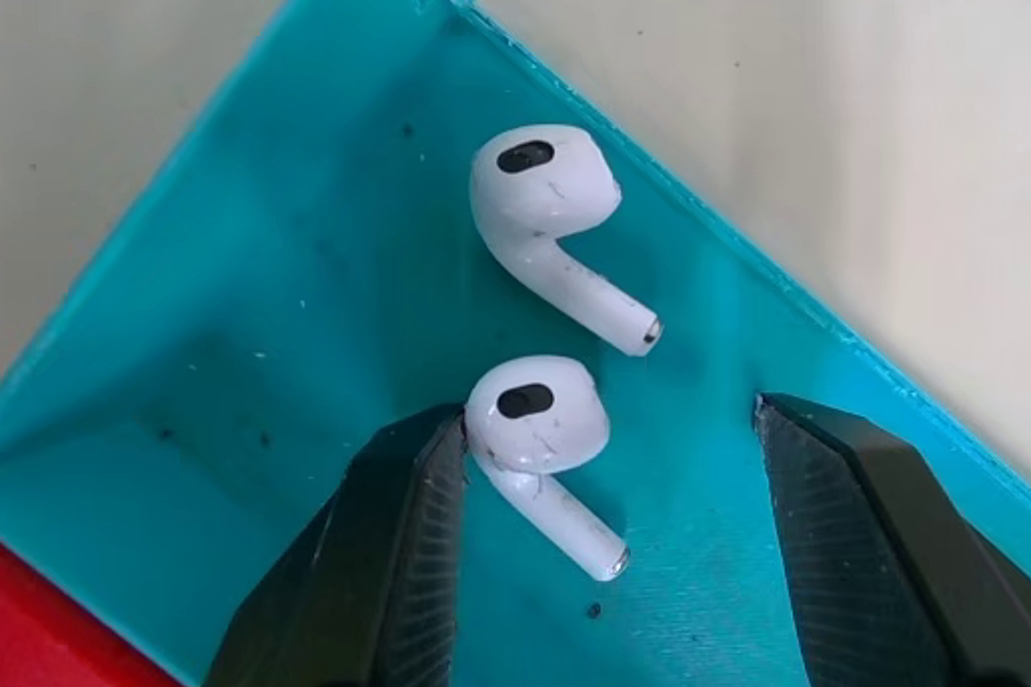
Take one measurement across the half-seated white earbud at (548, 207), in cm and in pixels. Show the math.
Real span: about 2.5 cm
Edges: (524, 128), (584, 326)
Apparent span = sqrt((584 - 524)^2 + (326 - 128)^2) = 207 px
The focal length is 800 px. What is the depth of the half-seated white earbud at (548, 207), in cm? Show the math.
Depth = focal length * real span / apparent span = 800 * 2.5 / 207 = 9.7 cm
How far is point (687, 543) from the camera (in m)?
0.112
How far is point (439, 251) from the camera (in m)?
0.104
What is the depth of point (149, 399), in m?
0.103
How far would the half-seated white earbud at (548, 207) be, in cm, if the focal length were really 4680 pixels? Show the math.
Depth = focal length * real span / apparent span = 4680 * 2.5 / 207 = 56.5 cm
